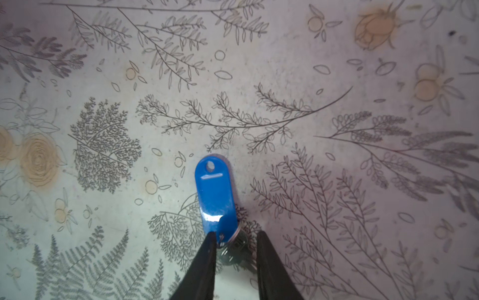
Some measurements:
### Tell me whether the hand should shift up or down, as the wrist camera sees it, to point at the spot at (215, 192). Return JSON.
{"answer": "up"}

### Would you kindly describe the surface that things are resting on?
It is a pale surface printed with leafy branches and flowers.

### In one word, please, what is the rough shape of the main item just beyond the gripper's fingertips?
Oval

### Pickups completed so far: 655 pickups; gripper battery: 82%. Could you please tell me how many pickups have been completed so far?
So far, 655 pickups have been completed.

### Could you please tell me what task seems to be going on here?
The gripper seems to be reaching for or handling a blue tag-like object.

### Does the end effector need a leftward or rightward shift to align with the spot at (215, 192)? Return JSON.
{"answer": "left"}

